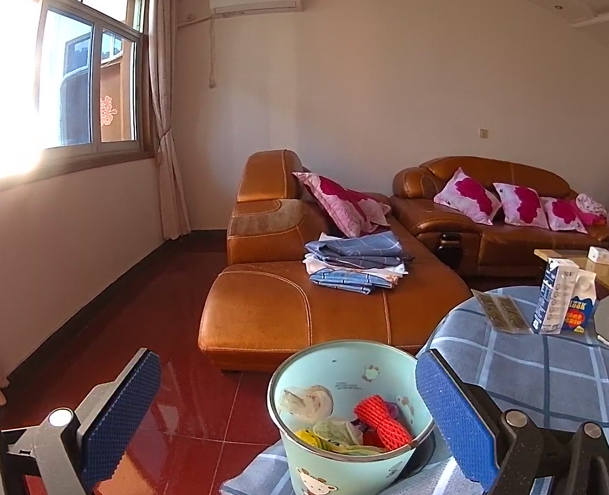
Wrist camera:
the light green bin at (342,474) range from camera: 0.28 m
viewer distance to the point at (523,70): 2.36 m
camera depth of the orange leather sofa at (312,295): 1.08 m
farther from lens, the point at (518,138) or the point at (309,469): The point at (518,138)
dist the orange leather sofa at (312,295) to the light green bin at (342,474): 0.80 m
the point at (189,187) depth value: 2.76 m
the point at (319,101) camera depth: 2.58 m
